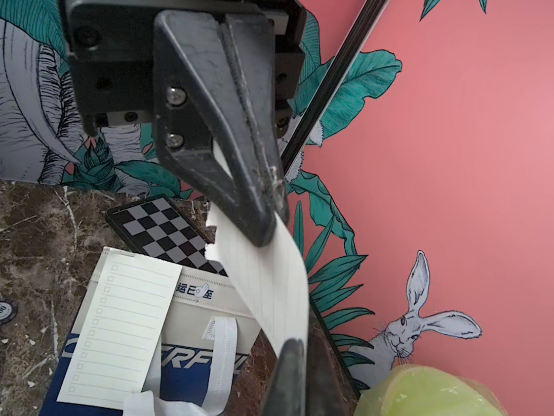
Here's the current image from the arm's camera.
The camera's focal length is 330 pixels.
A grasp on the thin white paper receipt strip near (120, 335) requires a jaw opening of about 2.8 inches.
